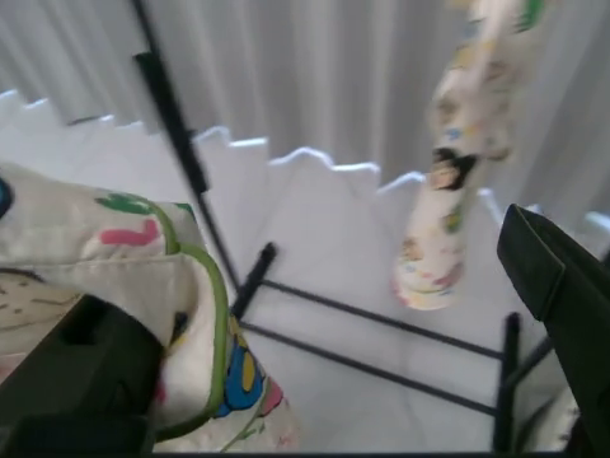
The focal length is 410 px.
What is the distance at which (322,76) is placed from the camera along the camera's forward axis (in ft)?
4.185

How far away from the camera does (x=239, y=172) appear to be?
154.0cm

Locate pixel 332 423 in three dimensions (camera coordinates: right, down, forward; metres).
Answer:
(0.065, 0.469, 0.988)

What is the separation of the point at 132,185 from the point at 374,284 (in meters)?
0.969

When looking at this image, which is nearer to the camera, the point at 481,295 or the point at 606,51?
the point at 606,51

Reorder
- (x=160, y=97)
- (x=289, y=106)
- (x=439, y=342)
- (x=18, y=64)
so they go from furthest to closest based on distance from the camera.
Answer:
(x=18, y=64) > (x=289, y=106) > (x=439, y=342) > (x=160, y=97)

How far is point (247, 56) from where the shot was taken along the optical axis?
132.8cm

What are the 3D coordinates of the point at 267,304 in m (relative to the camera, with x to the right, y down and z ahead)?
(-0.110, 0.219, 1.194)

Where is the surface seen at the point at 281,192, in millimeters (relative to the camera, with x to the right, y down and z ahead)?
(-85, -129, 1466)

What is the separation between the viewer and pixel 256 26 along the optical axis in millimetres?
1208

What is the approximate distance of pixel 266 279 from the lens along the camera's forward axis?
124.7 centimetres

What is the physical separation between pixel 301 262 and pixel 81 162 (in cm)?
102.3

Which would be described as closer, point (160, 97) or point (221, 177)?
point (160, 97)

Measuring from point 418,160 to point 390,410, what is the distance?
2.622 feet

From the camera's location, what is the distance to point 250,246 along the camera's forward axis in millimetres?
1332

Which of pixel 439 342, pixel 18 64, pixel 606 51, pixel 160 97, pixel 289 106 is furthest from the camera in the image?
pixel 18 64

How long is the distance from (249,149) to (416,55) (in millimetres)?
747

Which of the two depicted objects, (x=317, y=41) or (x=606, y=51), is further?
(x=317, y=41)

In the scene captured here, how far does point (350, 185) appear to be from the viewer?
146.0cm

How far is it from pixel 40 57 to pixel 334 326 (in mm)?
1519

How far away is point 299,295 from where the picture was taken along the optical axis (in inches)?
47.27

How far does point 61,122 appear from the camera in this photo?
5.893ft

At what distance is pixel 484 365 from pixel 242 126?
116.5 centimetres
